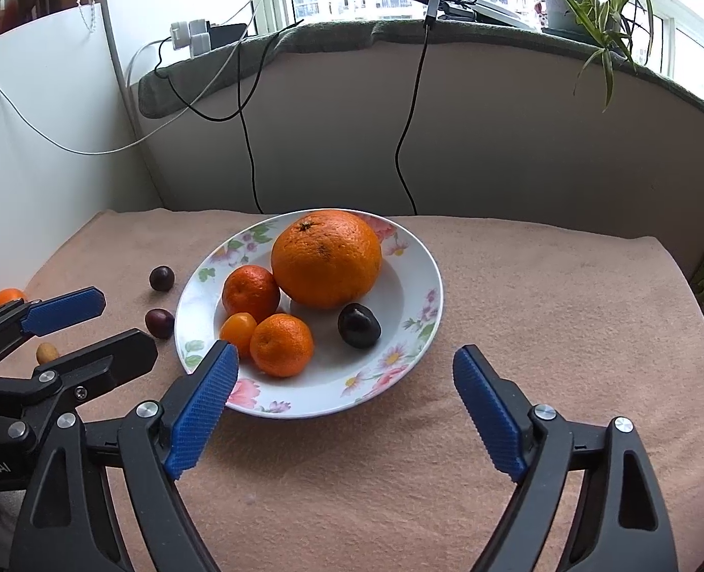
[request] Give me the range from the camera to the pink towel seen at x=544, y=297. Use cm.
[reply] 20.8 cm
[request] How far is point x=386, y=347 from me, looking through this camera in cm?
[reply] 17.7 cm
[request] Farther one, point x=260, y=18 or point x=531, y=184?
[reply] point x=260, y=18
